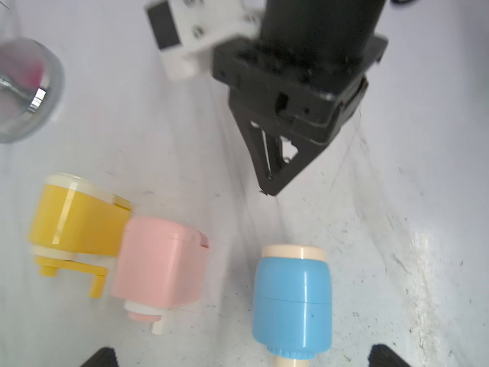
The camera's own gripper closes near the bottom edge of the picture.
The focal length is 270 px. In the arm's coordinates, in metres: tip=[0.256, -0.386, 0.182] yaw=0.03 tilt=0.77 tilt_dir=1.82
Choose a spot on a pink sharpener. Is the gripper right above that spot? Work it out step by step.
Pink sharpener: pixel (159, 268)
Going straight down, the gripper lands at: (254, 323)
Offset right in the picture ≈ -0.071 m
Offset up in the picture ≈ 0.035 m
Picture right, in the arm's axes = (cos(yaw), sin(yaw)) = (cos(0.03), sin(0.03)) = (1.000, 0.030)
Picture up, in the arm's axes = (-sin(yaw), cos(yaw)) = (-0.030, 1.000)
Move = offset right · picture right + offset up · picture up = -0.071 · (1.000, 0.030) + 0.035 · (-0.030, 1.000) = (-0.072, 0.033) m
Target = tip + move = (0.256, -0.386) + (-0.072, 0.033) = (0.184, -0.353) m
Length of the move = √((-0.072)² + 0.033²) = 0.079 m
Lined up (within 0.02 m)? 0.079 ≥ 0.02, so no
